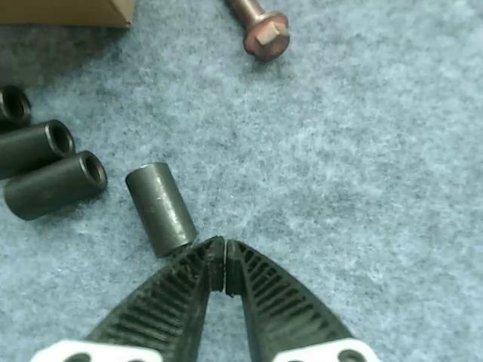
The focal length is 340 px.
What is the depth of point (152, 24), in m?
0.15
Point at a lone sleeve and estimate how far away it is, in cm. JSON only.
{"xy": [160, 209], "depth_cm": 12.9}
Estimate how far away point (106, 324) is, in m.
0.08
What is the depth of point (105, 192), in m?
0.14
